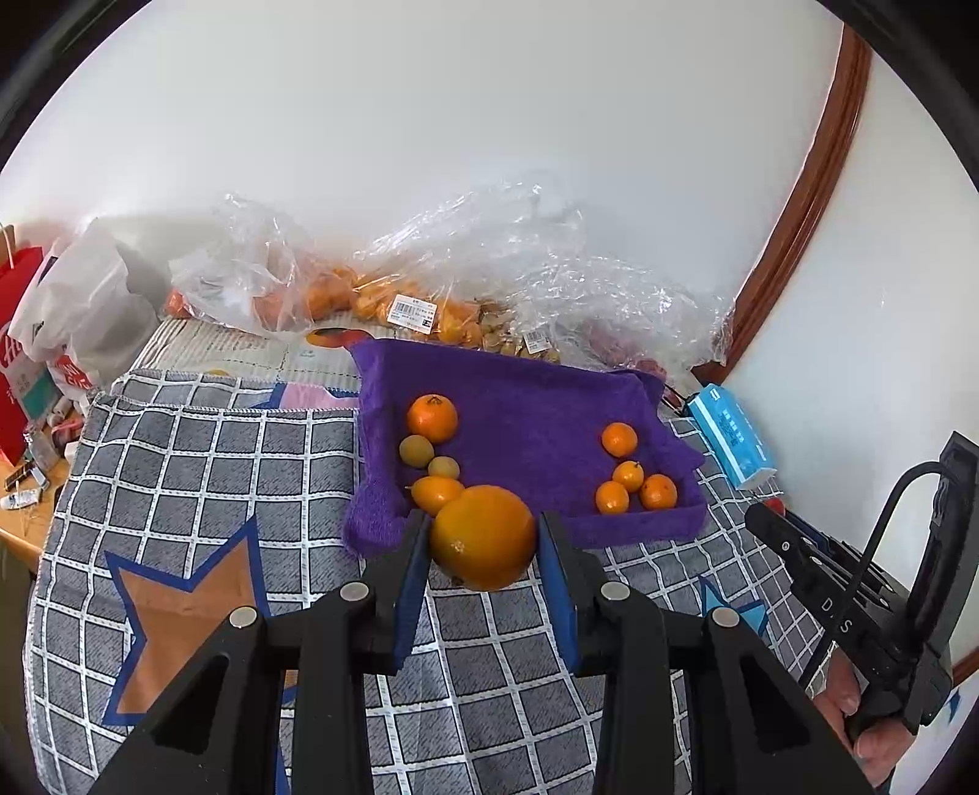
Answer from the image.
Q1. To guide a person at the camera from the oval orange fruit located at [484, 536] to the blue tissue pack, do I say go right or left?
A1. Right.

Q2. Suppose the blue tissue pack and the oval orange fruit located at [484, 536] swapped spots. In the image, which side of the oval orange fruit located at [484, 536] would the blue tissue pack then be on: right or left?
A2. Left.

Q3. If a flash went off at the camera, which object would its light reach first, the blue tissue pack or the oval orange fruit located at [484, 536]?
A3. The oval orange fruit.

